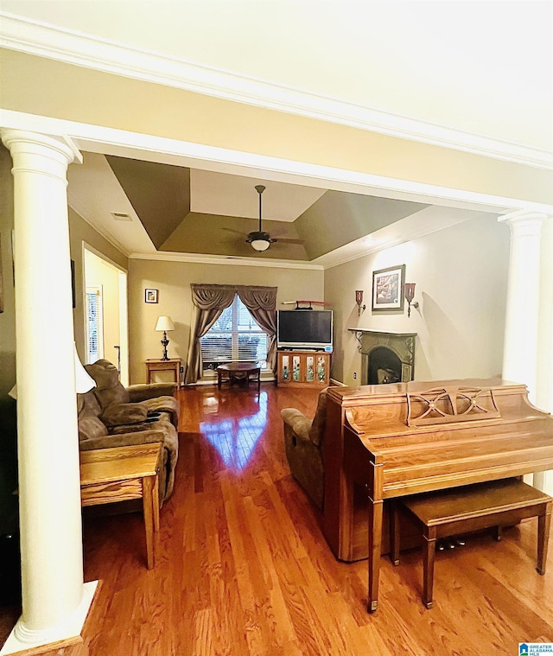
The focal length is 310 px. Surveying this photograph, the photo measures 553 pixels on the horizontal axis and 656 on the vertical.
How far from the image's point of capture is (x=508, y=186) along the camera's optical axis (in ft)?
7.34

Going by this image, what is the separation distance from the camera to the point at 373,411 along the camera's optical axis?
73.2 inches

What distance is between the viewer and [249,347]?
6.90 metres

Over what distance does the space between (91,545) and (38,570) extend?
743 mm

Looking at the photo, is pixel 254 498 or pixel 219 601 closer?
pixel 219 601

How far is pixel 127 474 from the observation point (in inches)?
69.0

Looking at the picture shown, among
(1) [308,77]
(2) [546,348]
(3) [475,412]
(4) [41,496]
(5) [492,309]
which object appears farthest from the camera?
(5) [492,309]

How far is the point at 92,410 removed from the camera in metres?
2.83

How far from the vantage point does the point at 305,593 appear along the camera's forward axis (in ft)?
5.49

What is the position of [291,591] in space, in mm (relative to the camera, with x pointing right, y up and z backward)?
(83, -1450, -1684)

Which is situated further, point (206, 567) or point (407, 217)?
point (407, 217)

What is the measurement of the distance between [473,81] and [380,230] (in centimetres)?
250

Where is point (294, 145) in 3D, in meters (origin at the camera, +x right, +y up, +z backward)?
(0.10, 1.04, -1.75)

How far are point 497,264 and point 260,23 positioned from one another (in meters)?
2.96

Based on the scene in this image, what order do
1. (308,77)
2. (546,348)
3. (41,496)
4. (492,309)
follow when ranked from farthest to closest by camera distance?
(492,309) > (546,348) > (308,77) > (41,496)

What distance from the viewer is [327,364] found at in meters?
6.39

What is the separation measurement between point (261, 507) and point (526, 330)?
2482mm

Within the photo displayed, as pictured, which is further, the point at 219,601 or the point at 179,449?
the point at 179,449

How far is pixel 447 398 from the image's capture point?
2.01 meters

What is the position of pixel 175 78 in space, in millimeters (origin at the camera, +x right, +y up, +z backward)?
(-502, 1245, -1525)

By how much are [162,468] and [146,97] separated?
2.37 meters

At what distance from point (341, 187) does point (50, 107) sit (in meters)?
1.53

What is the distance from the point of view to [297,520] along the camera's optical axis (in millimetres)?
2262
